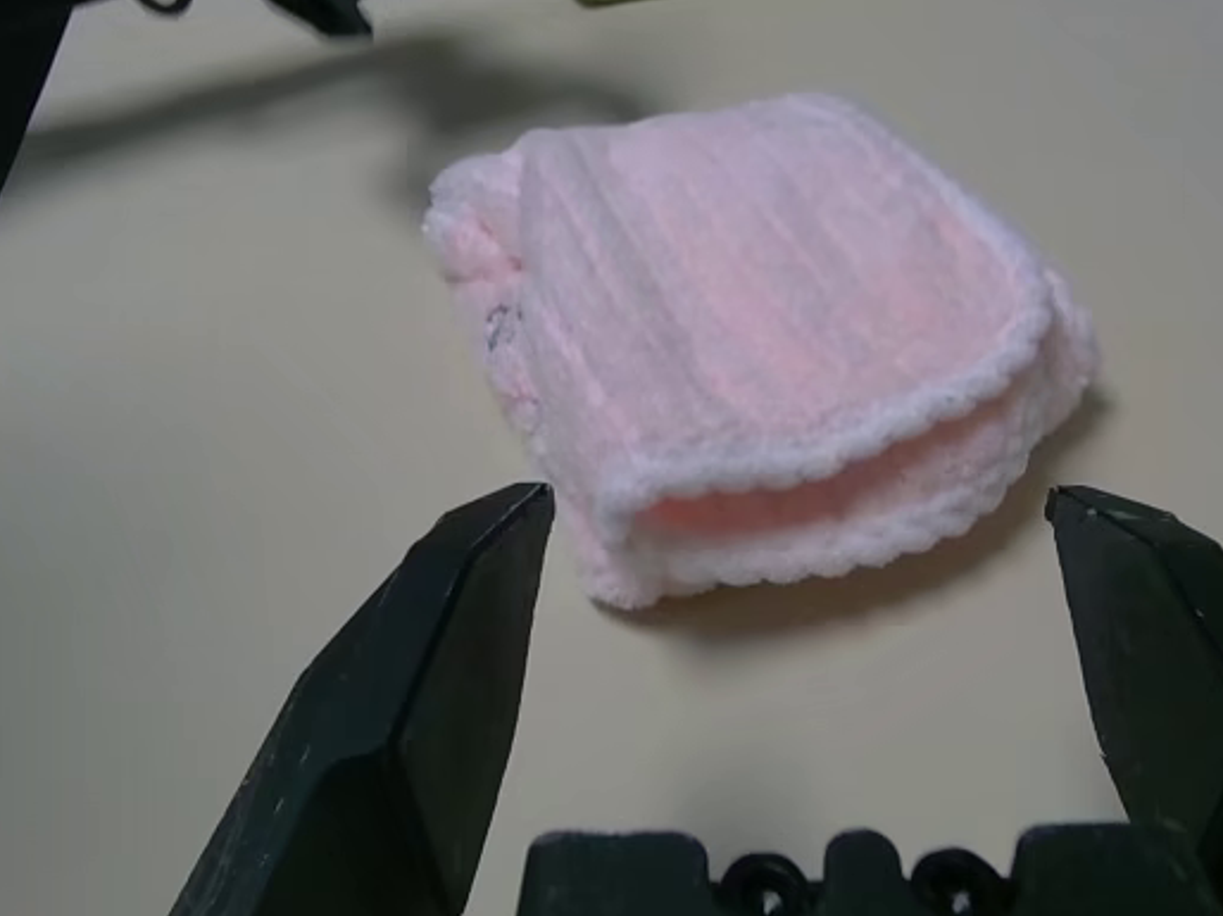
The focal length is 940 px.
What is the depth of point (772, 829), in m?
0.165
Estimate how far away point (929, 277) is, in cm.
22.1
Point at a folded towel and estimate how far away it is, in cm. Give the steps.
Pixel: (748, 317)
Edge pixels: (516, 432), (1000, 221)
Size in pixels = sqrt((1000 - 516)^2 + (432 - 221)^2) = 528 px
Real size ≈ 13.0 cm
Distance from the camera = focal length * real size / size in pixels = 940 * 13.0 / 528 = 23.1 cm
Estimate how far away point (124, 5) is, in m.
0.487
